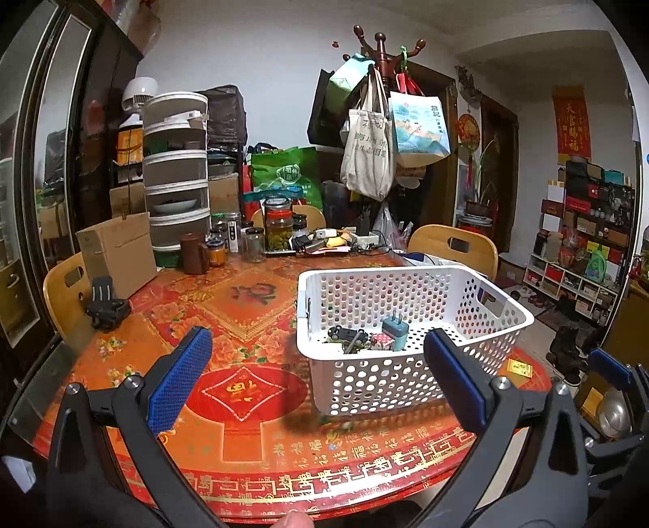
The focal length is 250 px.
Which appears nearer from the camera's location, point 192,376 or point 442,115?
point 192,376

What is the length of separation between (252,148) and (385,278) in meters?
1.417

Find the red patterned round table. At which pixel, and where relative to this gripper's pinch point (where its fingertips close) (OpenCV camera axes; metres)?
(251, 447), offset (-0.079, 0.194, 0.095)

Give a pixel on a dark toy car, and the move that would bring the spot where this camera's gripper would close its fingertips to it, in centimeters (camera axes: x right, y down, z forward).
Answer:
[347, 335], offset (4.9, 9.9, 27.0)

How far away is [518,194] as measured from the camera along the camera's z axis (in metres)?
2.337

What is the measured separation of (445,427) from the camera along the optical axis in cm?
23.7

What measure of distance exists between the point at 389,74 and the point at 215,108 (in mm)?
903

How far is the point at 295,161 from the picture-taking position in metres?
1.307

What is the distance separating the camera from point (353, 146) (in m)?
1.051

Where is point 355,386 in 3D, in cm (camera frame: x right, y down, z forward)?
(4.0, 13.8, 23.7)

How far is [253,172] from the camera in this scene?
1370mm

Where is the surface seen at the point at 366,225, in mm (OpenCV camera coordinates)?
(189, -118, 973)

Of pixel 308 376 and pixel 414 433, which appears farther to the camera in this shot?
pixel 308 376

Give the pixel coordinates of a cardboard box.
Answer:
(117, 254)

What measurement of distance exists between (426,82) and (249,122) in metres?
1.632

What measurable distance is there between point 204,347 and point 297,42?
2.011m

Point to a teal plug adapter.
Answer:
(396, 331)

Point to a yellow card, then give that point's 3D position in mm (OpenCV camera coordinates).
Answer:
[519,368], at (357, 200, 300)

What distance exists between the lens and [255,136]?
4.908 ft

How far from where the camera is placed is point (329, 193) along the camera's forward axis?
147.0 centimetres

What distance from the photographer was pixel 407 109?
92.0 cm

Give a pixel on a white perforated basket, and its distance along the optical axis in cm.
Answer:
(410, 382), 24.5 cm
